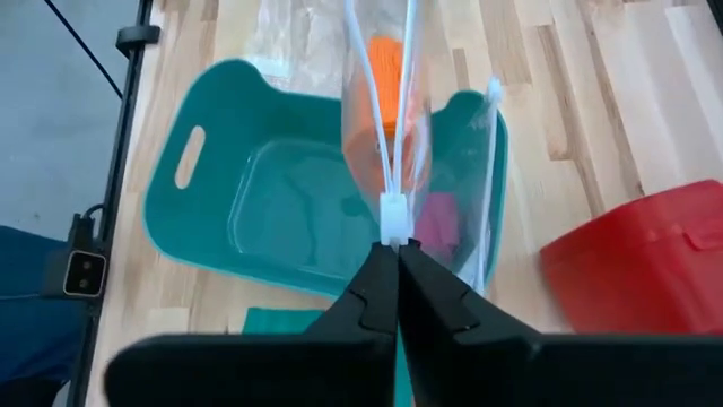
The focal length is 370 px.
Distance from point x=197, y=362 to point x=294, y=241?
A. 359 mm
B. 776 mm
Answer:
A.
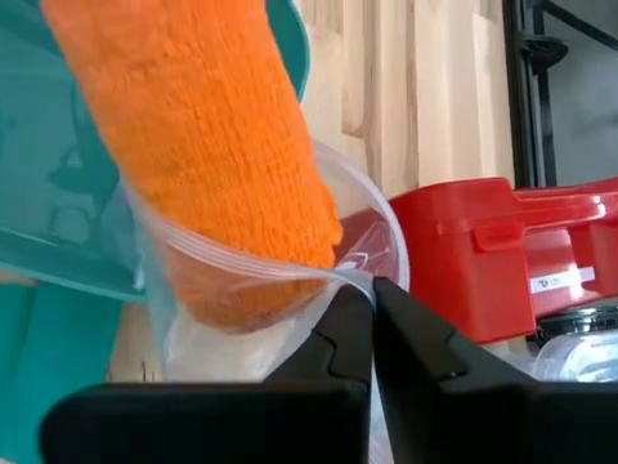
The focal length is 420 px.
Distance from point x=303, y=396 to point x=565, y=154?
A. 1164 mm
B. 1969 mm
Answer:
B.
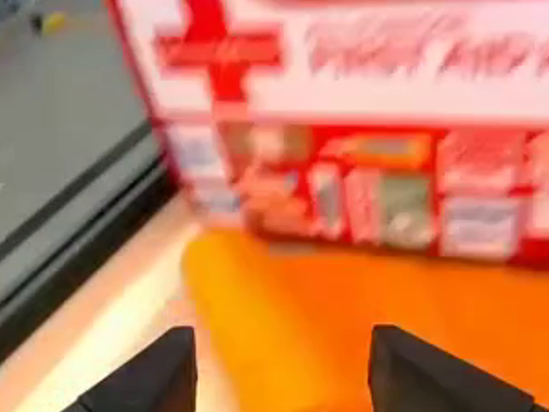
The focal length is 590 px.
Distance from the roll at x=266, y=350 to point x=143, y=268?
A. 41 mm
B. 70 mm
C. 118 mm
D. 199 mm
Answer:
C.
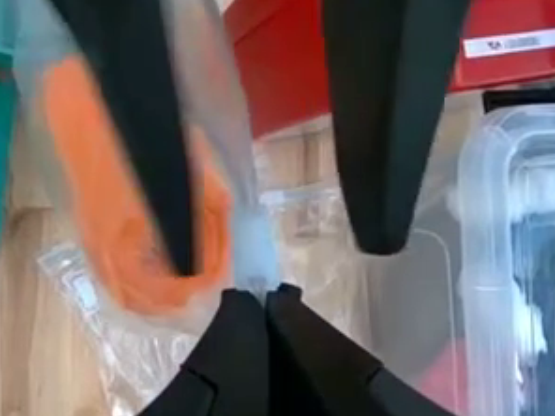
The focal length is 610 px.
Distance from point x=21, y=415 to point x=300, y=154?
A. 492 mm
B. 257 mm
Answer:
B.
